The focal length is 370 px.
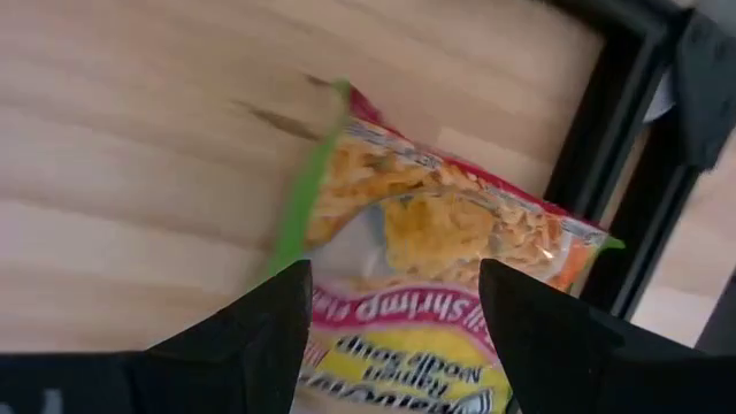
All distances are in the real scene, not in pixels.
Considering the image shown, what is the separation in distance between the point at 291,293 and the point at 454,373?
0.103 metres

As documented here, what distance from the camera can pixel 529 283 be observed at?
0.087 m

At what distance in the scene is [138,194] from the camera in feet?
0.450

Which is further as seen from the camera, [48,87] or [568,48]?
[568,48]

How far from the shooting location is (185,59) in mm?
132

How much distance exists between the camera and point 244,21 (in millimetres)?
136

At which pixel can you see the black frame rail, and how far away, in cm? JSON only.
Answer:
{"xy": [598, 150], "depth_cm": 19.5}

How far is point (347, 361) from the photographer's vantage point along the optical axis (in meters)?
0.141

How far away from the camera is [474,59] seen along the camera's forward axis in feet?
0.557

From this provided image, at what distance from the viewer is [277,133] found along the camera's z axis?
148 mm

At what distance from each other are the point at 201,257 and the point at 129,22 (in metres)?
0.087

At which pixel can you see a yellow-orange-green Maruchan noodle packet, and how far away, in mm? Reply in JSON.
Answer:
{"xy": [443, 235], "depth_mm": 135}

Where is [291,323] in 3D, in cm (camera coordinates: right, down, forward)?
(-1.6, 2.5, 8.3)

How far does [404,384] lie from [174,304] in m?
0.099

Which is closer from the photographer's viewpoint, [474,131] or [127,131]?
[127,131]

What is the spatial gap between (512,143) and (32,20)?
19.4cm

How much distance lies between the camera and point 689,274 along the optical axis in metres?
0.261

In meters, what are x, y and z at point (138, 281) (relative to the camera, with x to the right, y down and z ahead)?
(-0.088, 0.028, 0.144)
